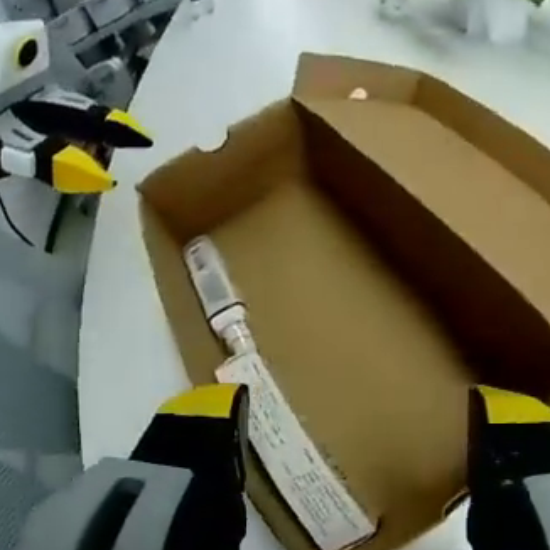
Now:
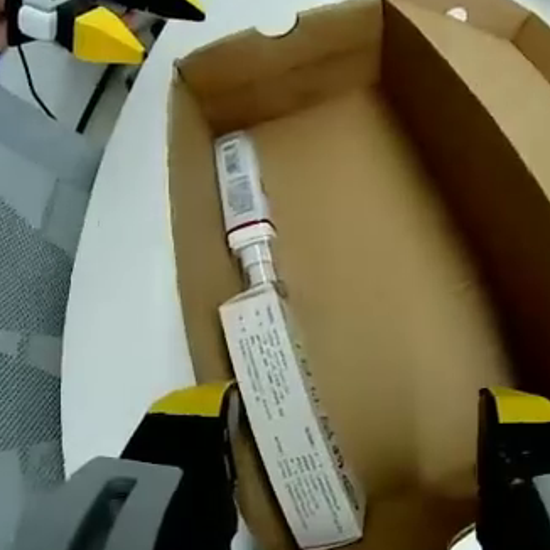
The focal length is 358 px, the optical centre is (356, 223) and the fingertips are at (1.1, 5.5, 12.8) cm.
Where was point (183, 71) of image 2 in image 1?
[145, 193]
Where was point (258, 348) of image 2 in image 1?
[252, 395]
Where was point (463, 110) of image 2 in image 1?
[373, 178]
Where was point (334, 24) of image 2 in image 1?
[258, 130]
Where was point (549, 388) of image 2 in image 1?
[512, 381]
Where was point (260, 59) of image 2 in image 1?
[205, 173]
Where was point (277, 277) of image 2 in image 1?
[255, 345]
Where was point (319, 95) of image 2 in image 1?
[259, 192]
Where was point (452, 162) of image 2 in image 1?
[379, 222]
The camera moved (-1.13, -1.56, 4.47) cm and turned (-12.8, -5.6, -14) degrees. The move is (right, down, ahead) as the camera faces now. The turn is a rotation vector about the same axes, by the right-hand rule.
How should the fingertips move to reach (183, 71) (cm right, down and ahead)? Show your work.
Same point in image 1: (145, 193)
Lens distortion: too large to triangulate
Depth ≈ 20.4 cm
Right of the camera ≈ -11.7 cm
Down from the camera ≈ -10.2 cm
From the fingertips = (right, down, depth) - fingertips = (-11.7, -10.2, 20.4) - (1.1, 5.5, 12.8) = (-12.8, -15.7, 7.6) cm
Would the fingertips close on that exact spot? no
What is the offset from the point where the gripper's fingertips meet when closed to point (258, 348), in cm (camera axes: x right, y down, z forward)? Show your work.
Same point in image 1: (252, 395)
Lens distortion: too large to triangulate
Depth ≈ 13.9 cm
Right of the camera ≈ -4.1 cm
Down from the camera ≈ 5.2 cm
From the fingertips = (right, down, depth) - fingertips = (-4.1, 5.2, 13.9) - (1.1, 5.5, 12.8) = (-5.2, -0.3, 1.1) cm
Would the fingertips close on that exact spot? no
